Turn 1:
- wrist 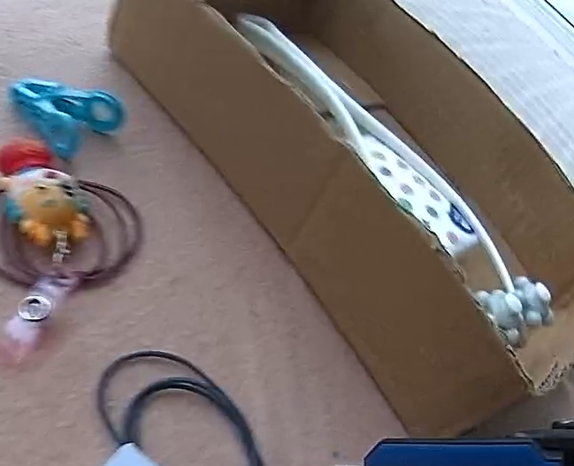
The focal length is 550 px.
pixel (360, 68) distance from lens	352 mm
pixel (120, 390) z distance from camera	158 mm
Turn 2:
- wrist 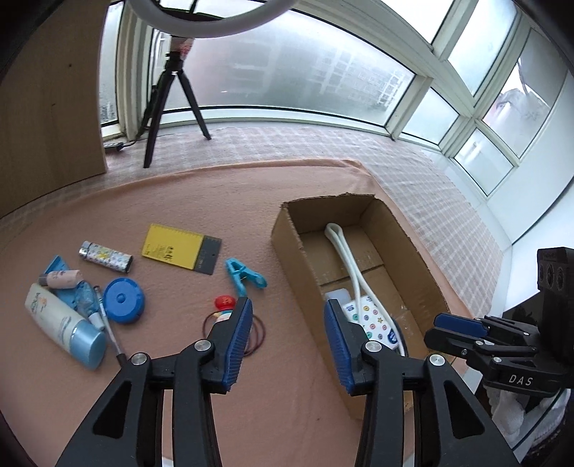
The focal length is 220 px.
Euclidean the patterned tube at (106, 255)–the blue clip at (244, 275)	167 mm
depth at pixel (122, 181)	263 mm
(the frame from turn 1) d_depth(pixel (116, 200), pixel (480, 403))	31 mm
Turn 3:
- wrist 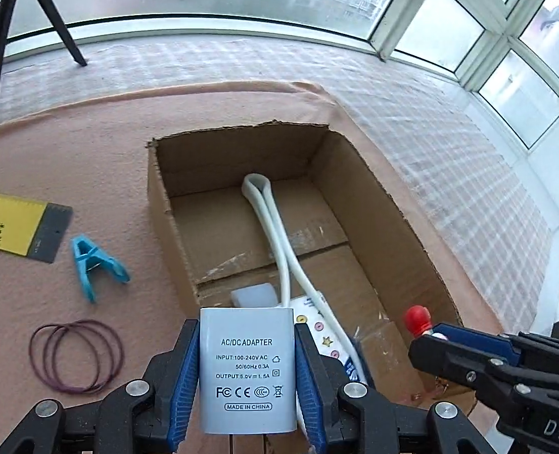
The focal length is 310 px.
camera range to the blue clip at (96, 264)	179 mm
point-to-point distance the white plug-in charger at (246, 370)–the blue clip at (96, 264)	142 mm
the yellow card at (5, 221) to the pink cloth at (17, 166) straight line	61 mm
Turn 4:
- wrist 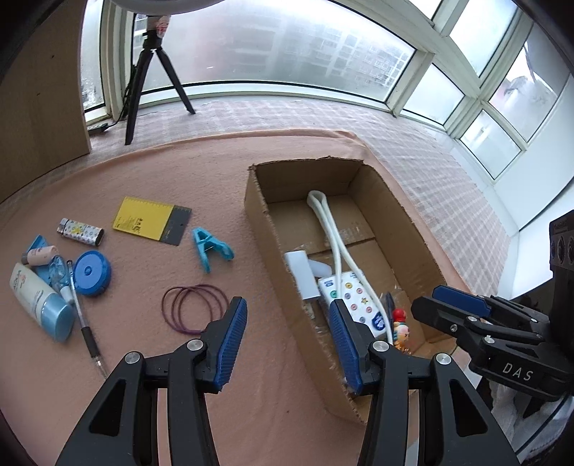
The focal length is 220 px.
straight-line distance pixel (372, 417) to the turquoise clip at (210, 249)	207 mm
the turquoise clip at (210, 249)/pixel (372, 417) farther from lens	the turquoise clip at (210, 249)
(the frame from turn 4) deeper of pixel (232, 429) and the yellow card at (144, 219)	the yellow card at (144, 219)
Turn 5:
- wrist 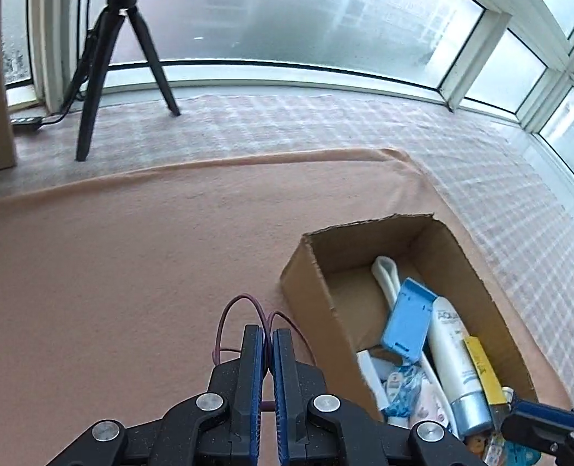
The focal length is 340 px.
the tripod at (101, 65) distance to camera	258 mm
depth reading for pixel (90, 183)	273 mm
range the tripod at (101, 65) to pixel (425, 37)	625 mm
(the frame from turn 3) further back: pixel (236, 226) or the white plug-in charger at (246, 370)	pixel (236, 226)
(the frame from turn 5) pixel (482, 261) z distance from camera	392 mm
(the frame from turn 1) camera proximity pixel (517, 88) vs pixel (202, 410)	pixel (202, 410)
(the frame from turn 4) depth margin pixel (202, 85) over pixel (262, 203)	194 mm
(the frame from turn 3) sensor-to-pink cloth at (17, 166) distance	198 mm
